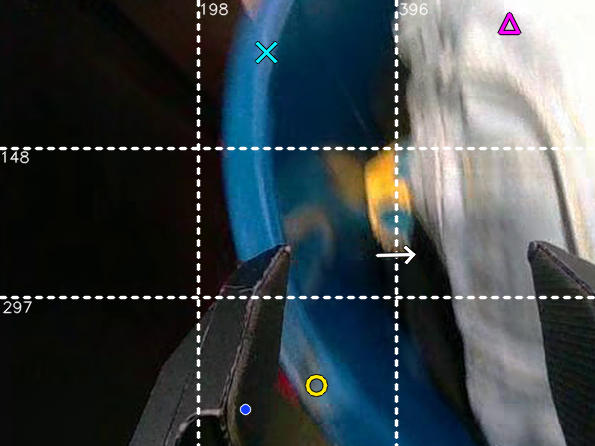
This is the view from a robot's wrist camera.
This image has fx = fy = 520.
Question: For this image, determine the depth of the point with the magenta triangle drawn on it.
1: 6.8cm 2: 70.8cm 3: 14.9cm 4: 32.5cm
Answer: 3

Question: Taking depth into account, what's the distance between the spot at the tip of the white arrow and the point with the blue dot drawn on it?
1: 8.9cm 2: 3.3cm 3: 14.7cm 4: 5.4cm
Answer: 3

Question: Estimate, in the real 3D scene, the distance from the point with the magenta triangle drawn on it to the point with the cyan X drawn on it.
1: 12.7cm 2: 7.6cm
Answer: 2

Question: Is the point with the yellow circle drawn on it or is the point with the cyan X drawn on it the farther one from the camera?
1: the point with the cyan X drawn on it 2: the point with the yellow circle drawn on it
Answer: 1

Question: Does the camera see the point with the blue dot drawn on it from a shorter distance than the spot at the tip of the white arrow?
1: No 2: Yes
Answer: 2

